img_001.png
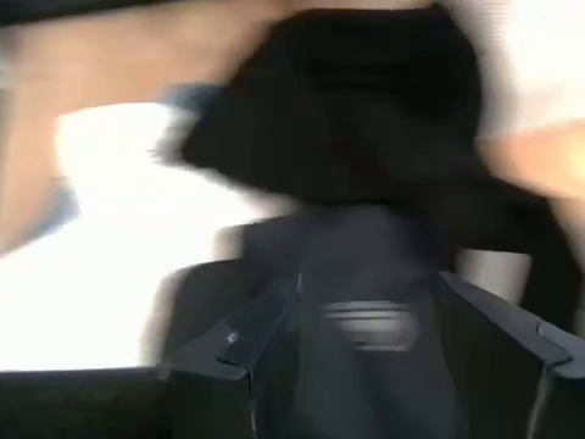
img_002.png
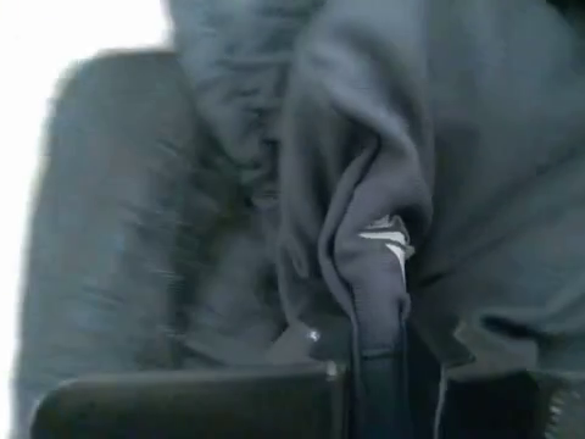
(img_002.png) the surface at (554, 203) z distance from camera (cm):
11.4
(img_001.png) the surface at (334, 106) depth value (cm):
28.5
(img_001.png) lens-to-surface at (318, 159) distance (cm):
27.9
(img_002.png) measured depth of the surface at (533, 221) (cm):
11.3
